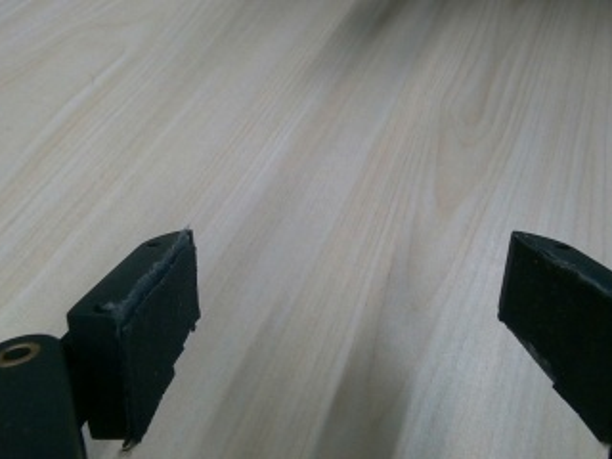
The estimated depth of the point at [205, 77] from the camera is 18.9 centimeters.
The estimated depth of the point at [297, 251] from the camera is 15.0 centimeters.
The estimated depth of the point at [509, 194] from the camera is 16.9 centimeters.
The estimated depth of the point at [161, 85] from the camera is 18.5 centimeters.
The estimated depth of the point at [205, 217] from the camera is 15.4 centimeters.
The estimated depth of the point at [289, 176] from the camera is 16.6 centimeters.
The picture puts the point at [586, 123] at a depth of 19.2 centimeters.
